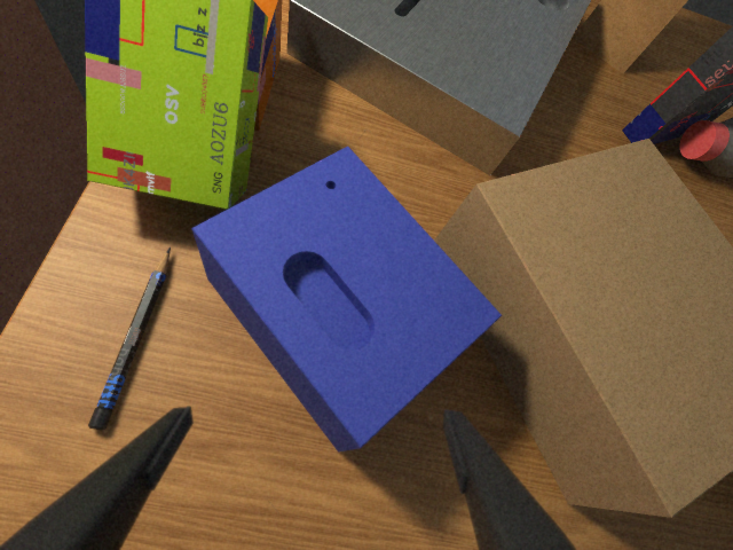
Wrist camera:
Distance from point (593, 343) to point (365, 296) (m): 0.106 m
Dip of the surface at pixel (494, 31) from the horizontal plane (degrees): 0°
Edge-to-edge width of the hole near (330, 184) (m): 0.005 m
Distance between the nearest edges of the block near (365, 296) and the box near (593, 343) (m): 0.018 m
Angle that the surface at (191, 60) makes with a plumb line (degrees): 42°
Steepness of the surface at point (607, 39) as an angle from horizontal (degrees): 59°
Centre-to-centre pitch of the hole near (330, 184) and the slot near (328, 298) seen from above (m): 0.059 m
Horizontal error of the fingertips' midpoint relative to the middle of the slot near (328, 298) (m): 0.055 m
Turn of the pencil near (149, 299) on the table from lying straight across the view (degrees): 81°
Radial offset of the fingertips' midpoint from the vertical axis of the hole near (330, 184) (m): 0.114 m
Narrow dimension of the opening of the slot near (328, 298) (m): 0.021 m
